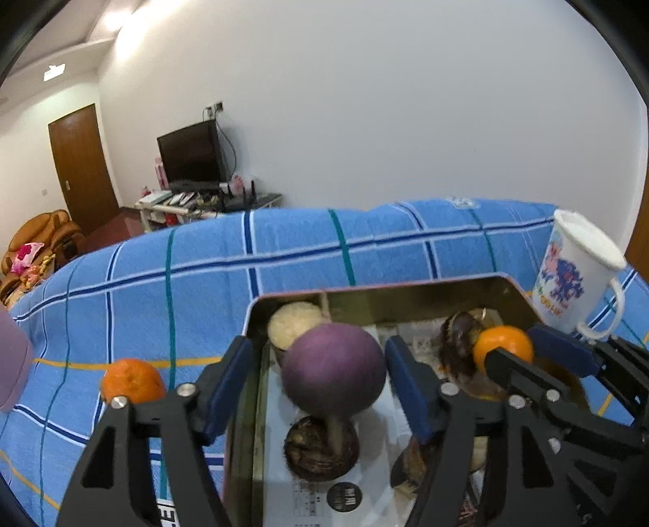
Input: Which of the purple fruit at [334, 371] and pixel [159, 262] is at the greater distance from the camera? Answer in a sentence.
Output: Of the purple fruit at [334, 371] and pixel [159, 262], the more remote from the camera is pixel [159, 262].
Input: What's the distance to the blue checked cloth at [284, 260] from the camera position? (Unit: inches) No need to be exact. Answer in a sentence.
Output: Looking through the camera, the blue checked cloth at [284, 260] is about 8 inches away.
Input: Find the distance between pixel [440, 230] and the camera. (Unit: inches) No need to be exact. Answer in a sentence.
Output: Looking through the camera, pixel [440, 230] is about 8 inches away.
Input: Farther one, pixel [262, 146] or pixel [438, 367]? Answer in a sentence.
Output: Between pixel [262, 146] and pixel [438, 367], the greater distance from the camera belongs to pixel [262, 146].
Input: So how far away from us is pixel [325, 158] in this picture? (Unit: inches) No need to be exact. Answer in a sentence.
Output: Along the camera's viewing axis, pixel [325, 158] is 47 inches out.
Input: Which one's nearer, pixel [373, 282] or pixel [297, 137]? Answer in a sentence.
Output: Between pixel [373, 282] and pixel [297, 137], the one that comes first in depth is pixel [373, 282].
